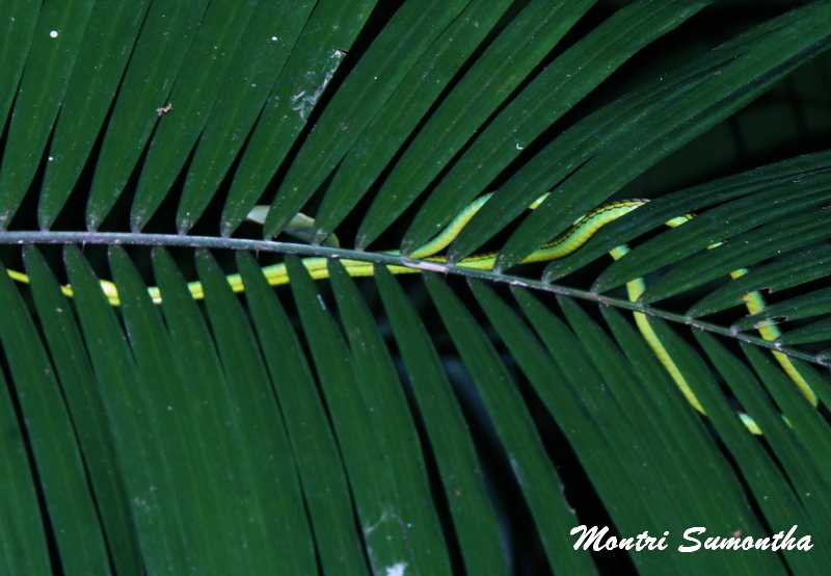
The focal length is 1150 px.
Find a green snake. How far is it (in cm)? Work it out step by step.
Pixel: (488, 263)
Edge pixels: (15, 276), (762, 307)
Size in the image = sqrt((762 - 15)**2 + (307 - 276)**2) = 748 px
Actual size ~ 40.0 cm
Distance = focal length * actual size / size in the image = 1150 * 40.0 / 748 = 61.5 cm
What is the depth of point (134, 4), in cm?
49.6
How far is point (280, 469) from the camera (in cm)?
43.7
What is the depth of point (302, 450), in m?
0.44
